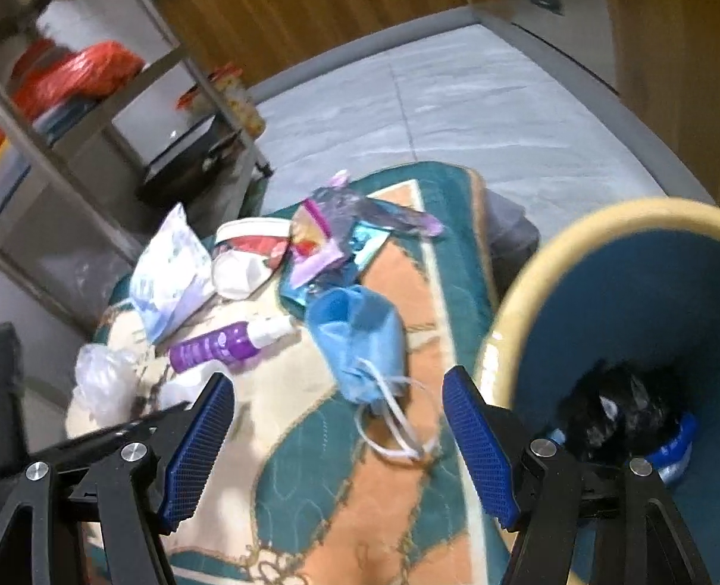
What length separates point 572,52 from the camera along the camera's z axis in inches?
22.96

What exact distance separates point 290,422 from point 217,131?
813 millimetres

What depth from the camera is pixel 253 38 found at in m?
1.280

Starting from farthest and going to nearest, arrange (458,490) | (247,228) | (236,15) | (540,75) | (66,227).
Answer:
(236,15), (540,75), (66,227), (247,228), (458,490)

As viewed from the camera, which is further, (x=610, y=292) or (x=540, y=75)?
(x=540, y=75)

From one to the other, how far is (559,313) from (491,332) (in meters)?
0.065

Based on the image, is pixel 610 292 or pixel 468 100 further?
pixel 468 100

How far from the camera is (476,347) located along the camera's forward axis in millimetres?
222

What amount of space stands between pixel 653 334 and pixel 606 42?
54.3 centimetres

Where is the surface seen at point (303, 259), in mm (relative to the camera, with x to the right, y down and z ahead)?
(-45, -26, 288)

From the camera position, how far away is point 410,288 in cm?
26.9

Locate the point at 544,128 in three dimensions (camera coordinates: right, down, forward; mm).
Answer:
(409, -355, 670)

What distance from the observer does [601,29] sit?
0.415 m

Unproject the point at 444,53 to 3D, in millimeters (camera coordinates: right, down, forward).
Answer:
(322, -874, 1113)

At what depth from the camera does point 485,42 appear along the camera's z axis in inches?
41.89

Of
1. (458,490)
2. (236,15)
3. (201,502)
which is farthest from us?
(236,15)

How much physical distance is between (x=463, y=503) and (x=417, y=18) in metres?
1.671

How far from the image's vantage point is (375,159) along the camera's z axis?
2.743 feet

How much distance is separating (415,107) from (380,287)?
83.6 centimetres

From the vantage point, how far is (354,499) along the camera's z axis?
193mm

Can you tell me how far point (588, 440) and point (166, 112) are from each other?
1460mm

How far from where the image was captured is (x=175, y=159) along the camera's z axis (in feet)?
2.635

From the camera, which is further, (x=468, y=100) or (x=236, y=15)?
(x=236, y=15)
